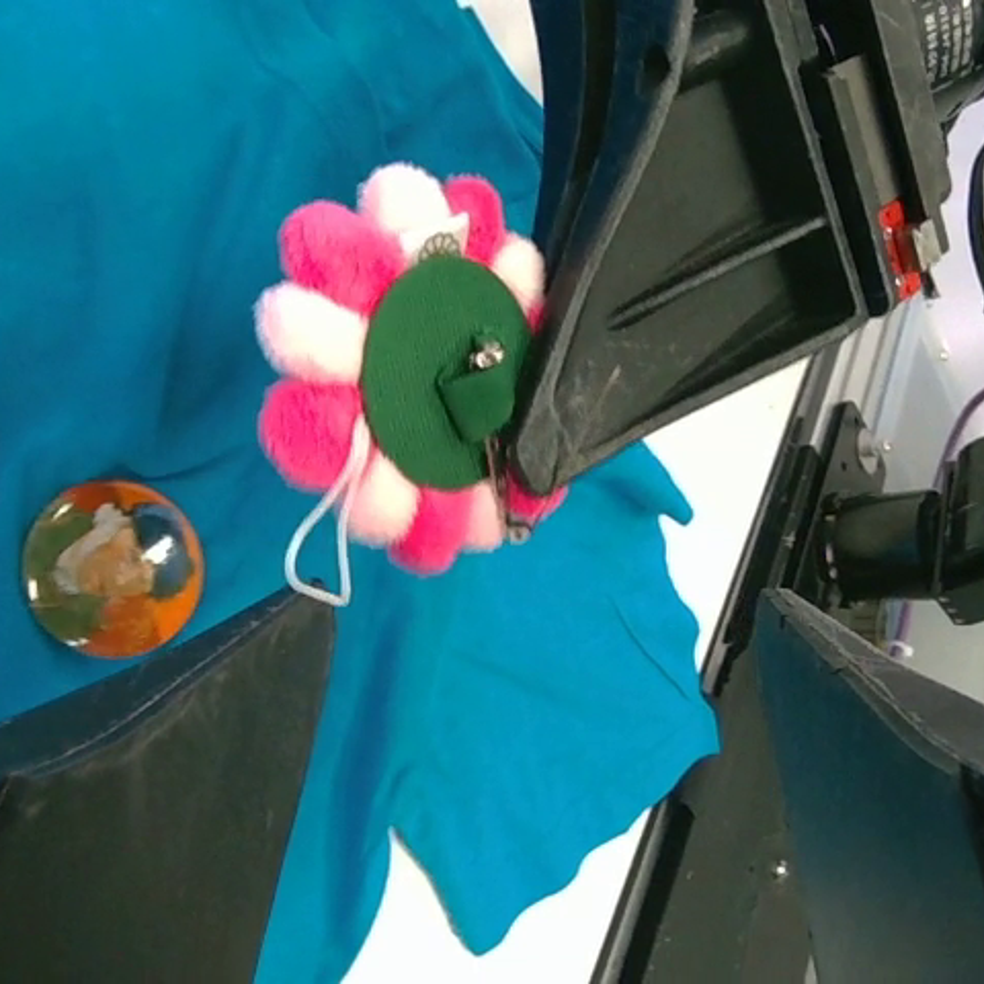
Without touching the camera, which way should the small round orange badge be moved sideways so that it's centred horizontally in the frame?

right

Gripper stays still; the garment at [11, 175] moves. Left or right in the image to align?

right

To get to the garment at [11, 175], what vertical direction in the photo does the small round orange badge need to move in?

up

